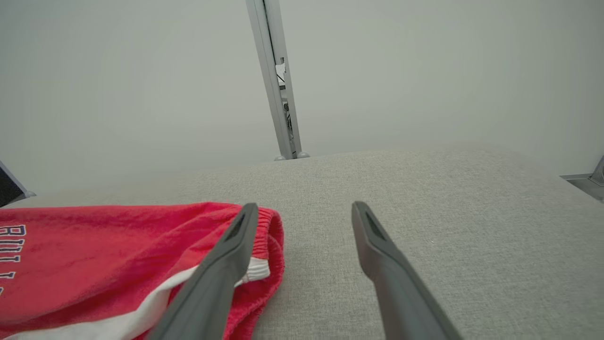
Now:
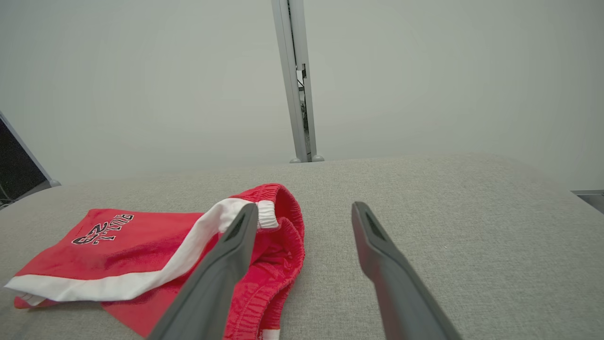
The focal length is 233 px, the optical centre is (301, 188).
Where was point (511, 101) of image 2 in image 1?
[494, 89]
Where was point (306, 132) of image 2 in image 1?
[289, 130]
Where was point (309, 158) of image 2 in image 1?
[295, 156]
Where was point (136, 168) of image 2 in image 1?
[114, 175]
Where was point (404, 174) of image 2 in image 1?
[388, 167]
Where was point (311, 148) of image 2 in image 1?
[296, 146]
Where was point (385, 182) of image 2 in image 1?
[369, 176]
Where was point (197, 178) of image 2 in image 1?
[171, 182]
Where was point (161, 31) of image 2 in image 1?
[130, 29]
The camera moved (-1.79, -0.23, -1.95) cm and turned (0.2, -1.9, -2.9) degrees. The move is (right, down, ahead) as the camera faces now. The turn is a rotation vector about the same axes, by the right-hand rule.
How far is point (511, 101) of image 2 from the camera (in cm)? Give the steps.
Match in image 1: (494, 89)
Lens distortion: too large to triangulate
Estimated depth: about 59.5 cm
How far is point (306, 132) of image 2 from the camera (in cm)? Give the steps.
Match in image 1: (289, 130)
Lens distortion: small
With the camera's turn undone = (289, 130) rotated by (-0.2, 1.9, 2.9) degrees = (300, 131)
Disparity in x = 300 - 306 = -6 px, too small to triangulate
Estimated depth: about 71.9 cm
